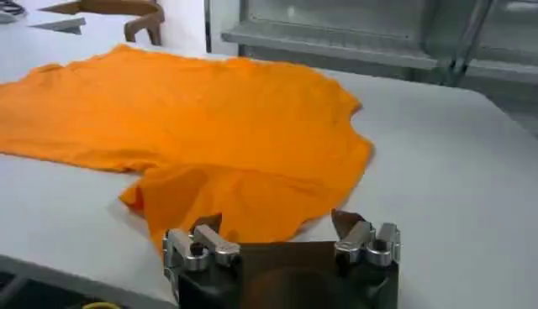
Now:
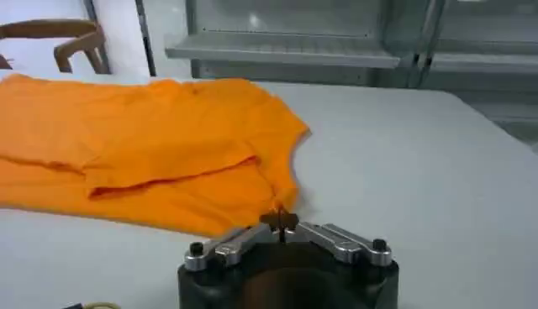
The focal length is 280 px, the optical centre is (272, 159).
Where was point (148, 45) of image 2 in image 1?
[209, 29]
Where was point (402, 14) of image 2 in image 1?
[445, 20]
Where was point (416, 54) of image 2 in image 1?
[453, 59]
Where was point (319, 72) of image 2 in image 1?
[356, 68]
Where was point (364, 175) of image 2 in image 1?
[400, 140]
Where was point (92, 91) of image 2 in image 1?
[183, 62]
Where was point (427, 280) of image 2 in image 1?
[439, 199]
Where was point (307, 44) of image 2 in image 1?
[350, 40]
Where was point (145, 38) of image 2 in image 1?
[207, 22]
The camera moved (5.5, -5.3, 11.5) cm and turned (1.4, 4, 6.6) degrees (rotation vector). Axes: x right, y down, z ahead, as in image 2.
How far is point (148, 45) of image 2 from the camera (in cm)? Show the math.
Same point in image 1: (209, 29)
Lens distortion: small
Without the rotation = (209, 29) rotated by (-1.4, -4, -6.6) degrees = (175, 44)
Shift in x = 175 − 148 = 27 px
Pixels from centre = 175 − 272 = -97 px
Depth = (focal length × move right − pixels from centre × move ahead) ÷ shift = (280 × 5.5 − (-97) × 11.5) ÷ 27 = (1540 − (-1115.5)) ÷ 27 = 2655.5 ÷ 27 = 98.4 cm
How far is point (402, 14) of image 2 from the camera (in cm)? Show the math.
Same point in image 1: (445, 20)
Lens distortion: small
Without the rotation = (445, 20) rotated by (-1.4, -4, -6.6) degrees = (402, 16)
Shift in y = 16 − 14 = 2 px, too small to triangulate
Estimated depth ≈ 105.6 cm
